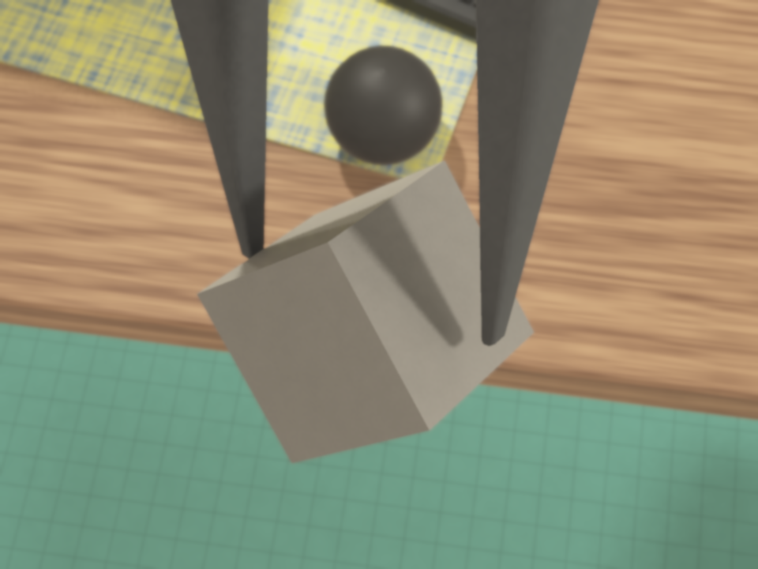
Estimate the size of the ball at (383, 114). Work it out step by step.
True size ≈ 5.5 cm
Opposite edges: (383, 45), (383, 164)
Apparent size = 164 - 45 = 119 px
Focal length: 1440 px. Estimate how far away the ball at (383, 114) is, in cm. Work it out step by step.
Depth = focal length × true size / apparent size = 1440 × 5.5 / 119 = 66.6 cm
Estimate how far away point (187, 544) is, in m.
1.40
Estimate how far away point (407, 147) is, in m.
0.67
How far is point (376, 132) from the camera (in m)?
0.66
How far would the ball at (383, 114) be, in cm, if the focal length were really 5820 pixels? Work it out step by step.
Depth = focal length × true size / apparent size = 5820 × 5.5 / 119 = 269.0 cm
